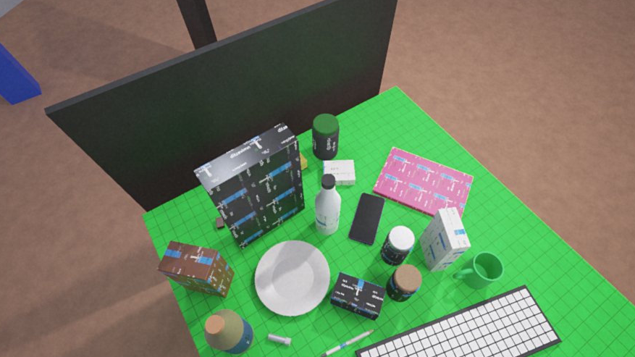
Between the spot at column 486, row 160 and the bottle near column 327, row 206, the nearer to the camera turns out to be the bottle near column 327, row 206.
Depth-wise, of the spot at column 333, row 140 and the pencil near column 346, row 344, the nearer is the pencil near column 346, row 344.
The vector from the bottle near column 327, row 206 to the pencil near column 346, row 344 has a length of 30.5 cm.
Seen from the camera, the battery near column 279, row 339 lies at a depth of 73.3 cm.
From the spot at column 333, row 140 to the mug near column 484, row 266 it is 49.2 cm.
